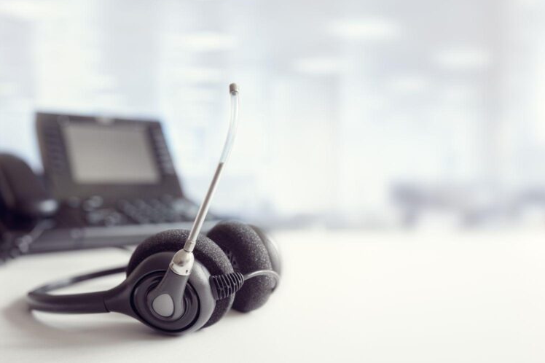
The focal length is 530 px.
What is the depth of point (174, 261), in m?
0.38
